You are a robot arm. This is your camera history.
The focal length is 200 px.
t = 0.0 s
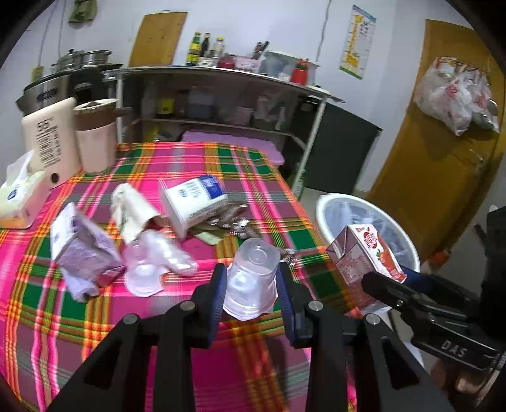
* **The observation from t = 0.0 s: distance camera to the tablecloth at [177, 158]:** 14 inches.
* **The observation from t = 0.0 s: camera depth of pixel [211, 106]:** 39 inches.
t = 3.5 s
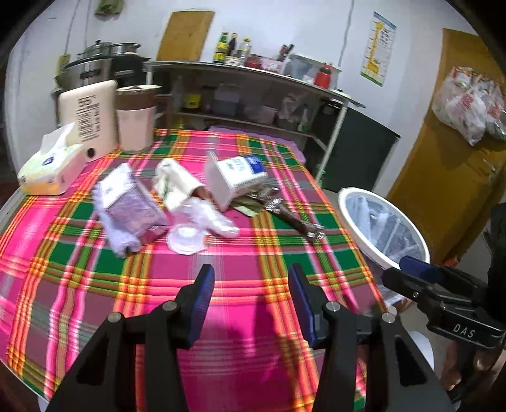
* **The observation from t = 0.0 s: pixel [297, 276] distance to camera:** 9 inches.
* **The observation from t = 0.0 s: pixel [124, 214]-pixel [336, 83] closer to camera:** Pixel [124, 214].
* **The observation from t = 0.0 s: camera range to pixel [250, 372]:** 5 inches.
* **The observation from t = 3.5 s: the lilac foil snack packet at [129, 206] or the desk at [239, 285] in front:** The lilac foil snack packet.
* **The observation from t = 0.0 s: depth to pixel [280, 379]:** 5 inches.
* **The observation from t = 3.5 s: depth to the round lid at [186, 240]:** 8 inches.
